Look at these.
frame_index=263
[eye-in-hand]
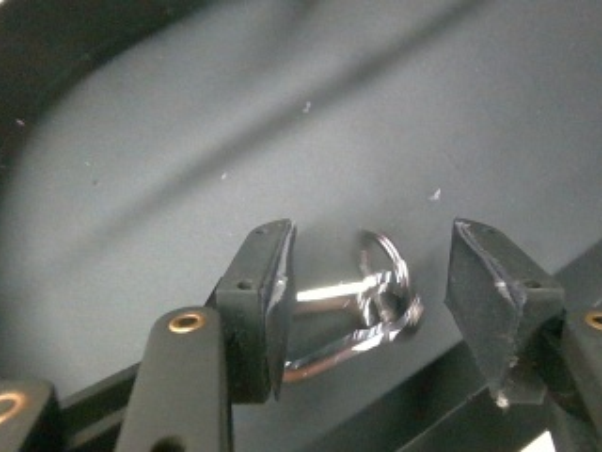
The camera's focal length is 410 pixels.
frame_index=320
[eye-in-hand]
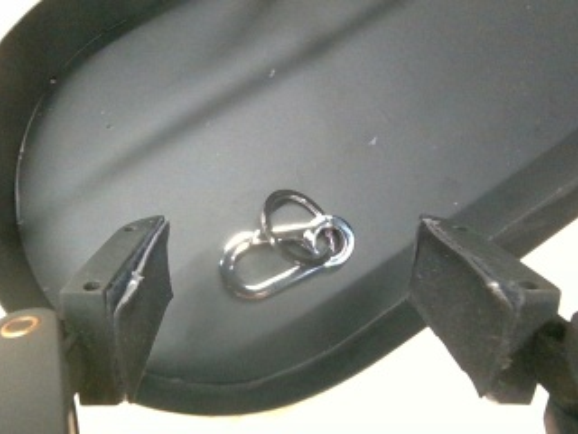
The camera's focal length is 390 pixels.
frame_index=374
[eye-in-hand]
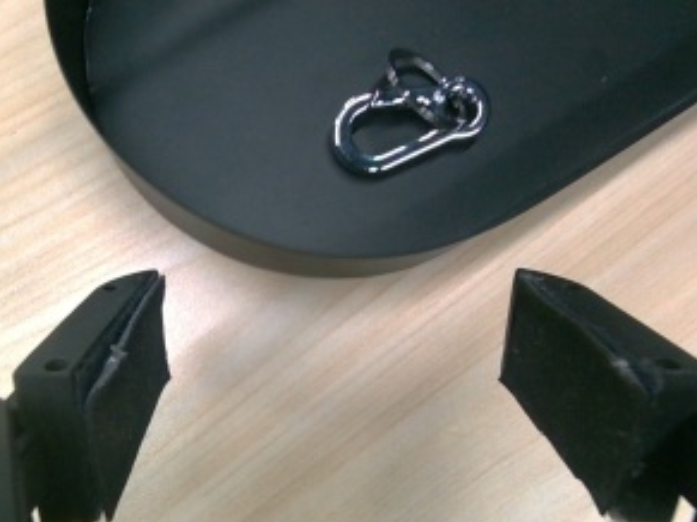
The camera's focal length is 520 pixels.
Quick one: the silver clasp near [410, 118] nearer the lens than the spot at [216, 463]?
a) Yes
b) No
b
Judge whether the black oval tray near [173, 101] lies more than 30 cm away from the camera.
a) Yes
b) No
b
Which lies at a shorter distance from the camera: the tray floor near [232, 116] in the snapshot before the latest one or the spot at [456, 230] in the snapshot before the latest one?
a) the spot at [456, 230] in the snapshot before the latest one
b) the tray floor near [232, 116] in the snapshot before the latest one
a
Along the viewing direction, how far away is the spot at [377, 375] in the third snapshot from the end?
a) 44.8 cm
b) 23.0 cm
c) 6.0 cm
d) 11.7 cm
d
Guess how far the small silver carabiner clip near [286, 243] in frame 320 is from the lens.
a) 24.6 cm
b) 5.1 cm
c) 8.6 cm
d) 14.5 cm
d
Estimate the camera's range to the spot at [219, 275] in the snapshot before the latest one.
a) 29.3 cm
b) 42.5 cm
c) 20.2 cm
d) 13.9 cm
d
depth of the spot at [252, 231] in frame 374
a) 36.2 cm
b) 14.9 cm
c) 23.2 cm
b
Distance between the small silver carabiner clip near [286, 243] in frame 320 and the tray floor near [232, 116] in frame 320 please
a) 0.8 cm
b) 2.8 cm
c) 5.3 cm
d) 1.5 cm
c
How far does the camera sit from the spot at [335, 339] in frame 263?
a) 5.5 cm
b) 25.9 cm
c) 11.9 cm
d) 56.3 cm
c
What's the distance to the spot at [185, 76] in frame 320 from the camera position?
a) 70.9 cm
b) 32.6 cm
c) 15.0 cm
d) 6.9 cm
c
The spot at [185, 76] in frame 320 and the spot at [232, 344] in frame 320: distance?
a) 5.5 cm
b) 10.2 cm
b
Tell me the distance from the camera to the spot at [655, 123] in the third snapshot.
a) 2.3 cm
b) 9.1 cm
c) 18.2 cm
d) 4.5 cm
c
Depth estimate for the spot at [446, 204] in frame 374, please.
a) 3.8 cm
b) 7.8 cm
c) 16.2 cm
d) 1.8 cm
c
